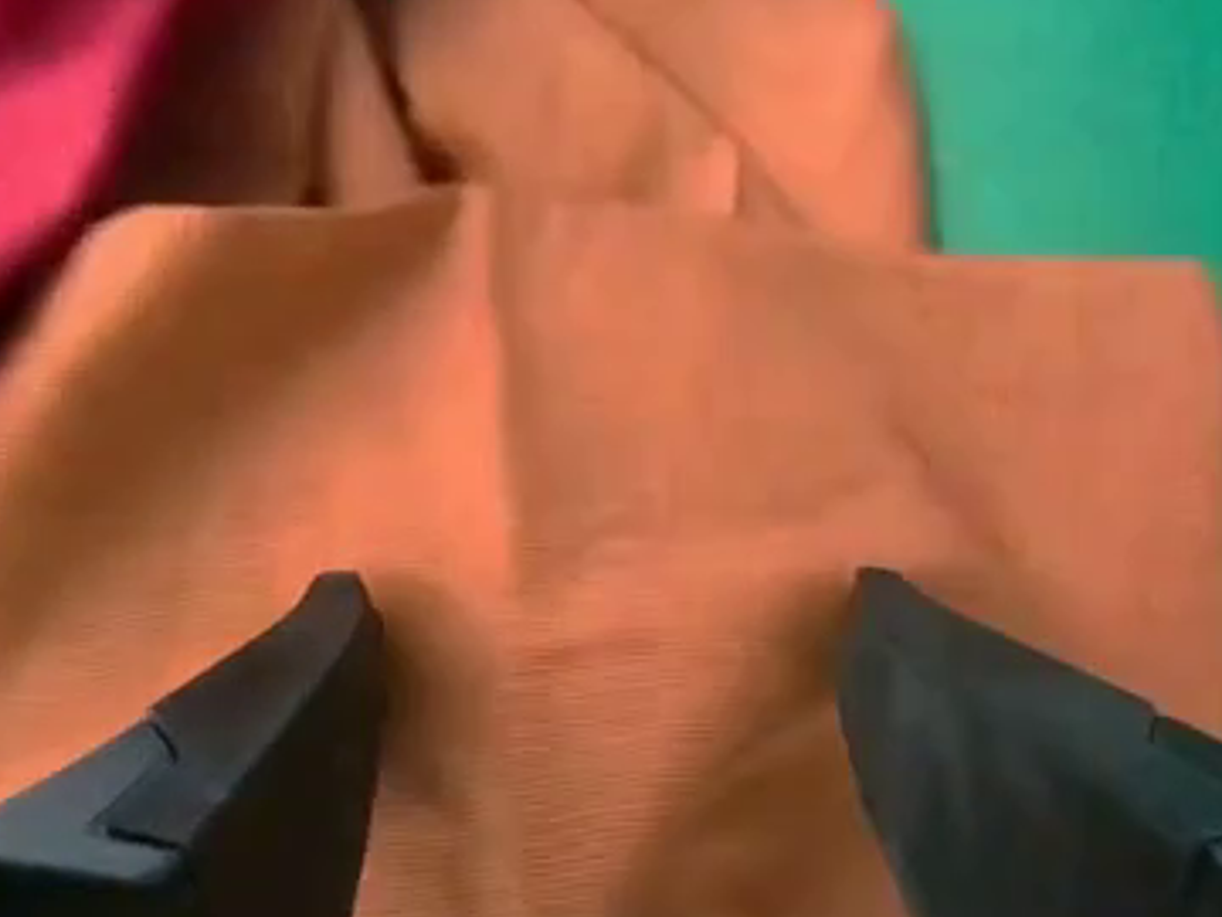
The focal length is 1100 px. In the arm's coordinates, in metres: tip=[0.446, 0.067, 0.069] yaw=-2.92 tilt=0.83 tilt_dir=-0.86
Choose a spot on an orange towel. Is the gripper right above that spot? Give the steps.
Orange towel: at (700, 466)
Spot straight below the gripper: (610, 638)
Offset right in the picture ~ 0.009 m
Offset up in the picture ~ 0.020 m
Picture right, in the arm's axes = (cos(yaw), sin(yaw)) = (cos(-2.92), sin(-2.92)) = (-0.976, -0.220)
Picture up, in the arm's axes = (-sin(yaw), cos(yaw)) = (0.220, -0.976)
Move = offset right * picture right + offset up * picture up = 0.009 * (-0.976, -0.220) + 0.020 * (0.220, -0.976) = (-0.004, -0.021) m
New position = tip + move = (0.446, 0.067) + (-0.004, -0.021) = (0.442, 0.046) m
Length of the move = sqrt((-0.004)**2 + (-0.021)**2) = 0.021 m
Lined up (within 0.02 m)? 0.021 >= 0.02, so no
